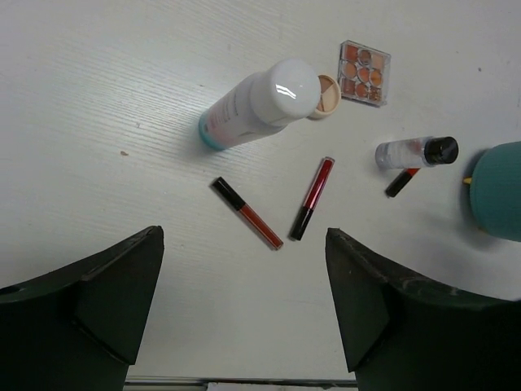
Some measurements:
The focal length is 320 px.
**Question:** If I tell you to grab whichever is farther left in the image, which do you take, the slim red-and-black tube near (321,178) or the black cap near (442,150)?
**Answer:** the slim red-and-black tube

**Question:** If the two objects switched spots, which would shift right in the camera's view, the black cap near (442,150) or the slim red-and-black tube?
**Answer:** the slim red-and-black tube

